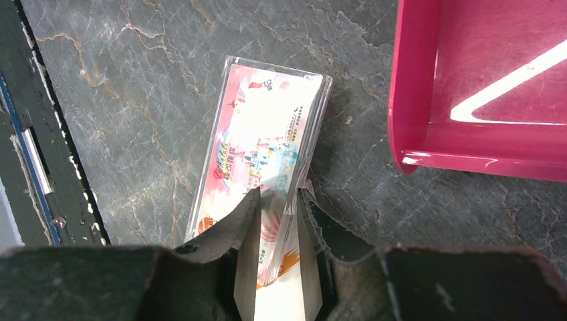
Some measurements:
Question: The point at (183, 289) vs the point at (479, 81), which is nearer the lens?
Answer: the point at (183, 289)

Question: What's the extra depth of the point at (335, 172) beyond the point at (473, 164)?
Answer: 7.9 cm

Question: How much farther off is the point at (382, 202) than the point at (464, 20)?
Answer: 4.5 cm

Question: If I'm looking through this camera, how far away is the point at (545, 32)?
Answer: 9.7 cm

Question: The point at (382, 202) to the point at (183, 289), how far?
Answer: 13.3 cm

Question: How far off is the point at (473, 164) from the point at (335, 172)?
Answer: 8.4 cm

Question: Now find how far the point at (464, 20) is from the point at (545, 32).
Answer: 2.6 cm

